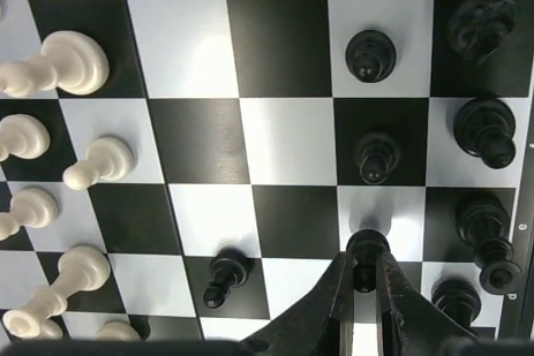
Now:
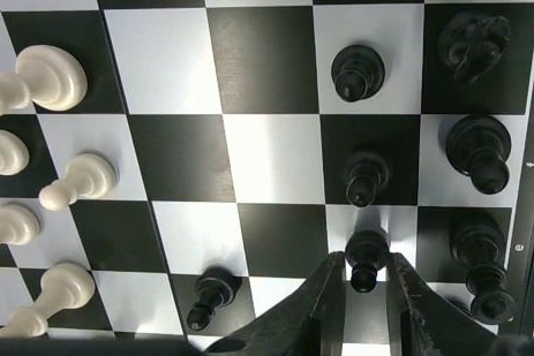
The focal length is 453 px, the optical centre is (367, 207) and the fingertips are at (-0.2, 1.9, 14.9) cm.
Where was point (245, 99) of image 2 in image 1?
[261, 83]
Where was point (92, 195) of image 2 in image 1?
[112, 177]
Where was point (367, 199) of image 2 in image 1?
[380, 177]
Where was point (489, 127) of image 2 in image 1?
[495, 108]
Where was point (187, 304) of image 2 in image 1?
[202, 284]
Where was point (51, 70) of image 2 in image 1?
[76, 55]
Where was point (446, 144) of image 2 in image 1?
[454, 125]
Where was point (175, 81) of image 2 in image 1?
[195, 65]
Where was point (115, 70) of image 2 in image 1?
[136, 56]
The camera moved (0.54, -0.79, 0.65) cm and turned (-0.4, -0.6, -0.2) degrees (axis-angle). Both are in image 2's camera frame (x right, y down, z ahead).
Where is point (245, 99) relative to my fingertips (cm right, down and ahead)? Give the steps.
Same point in image 1: (261, 83)
Lens distortion: small
Without the rotation = (261, 83) rotated by (0.4, 0.6, 0.2) degrees = (266, 80)
Shift in x = 266 - 245 = 21 px
Pixels from centre = 266 - 367 = -101 px
Depth = (focal length × move right - pixels from centre × move ahead) / shift = (453 × 0.54 - (-101) × 0.65) / 21 = (244.62 - (-65.65)) / 21 = 310.27 / 21 = 14.8 cm
Right of the camera = (x - centre x) × depth / focal length = (245 - 367) × 14.8 / 453 = -4.0 cm
Down from the camera = (y - centre y) × depth / focal length = (99 - 207) × 14.8 / 453 = -3.5 cm
Offset = (right, down, depth) - fingertips = (-4.0, -3.5, 14.8) - (-0.2, 1.9, 14.9) = (-3.8, -5.4, -0.1) cm
If I closed now, would that point be between the fingertips? no
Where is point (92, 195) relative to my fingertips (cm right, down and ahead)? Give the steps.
Same point in image 1: (112, 177)
Lens distortion: small
Without the rotation = (112, 177) rotated by (0.4, 0.6, 0.2) degrees = (118, 173)
Shift in x = 118 - 92 = 26 px
Pixels from centre = 118 - 367 = -249 px
Depth = (focal length × move right - pixels from centre × move ahead) / shift = (453 × 0.54 - (-249) × 0.65) / 26 = (244.62 - (-161.85)) / 26 = 406.47 / 26 = 15.6 cm
Right of the camera = (x - centre x) × depth / focal length = (92 - 367) × 15.6 / 453 = -9.5 cm
Down from the camera = (y - centre y) × depth / focal length = (195 - 207) × 15.6 / 453 = -0.4 cm
Offset = (right, down, depth) - fingertips = (-9.5, -0.4, 15.6) - (-0.2, 1.9, 14.9) = (-9.3, -2.3, 0.7) cm
If I closed now, would that point be between the fingertips? no
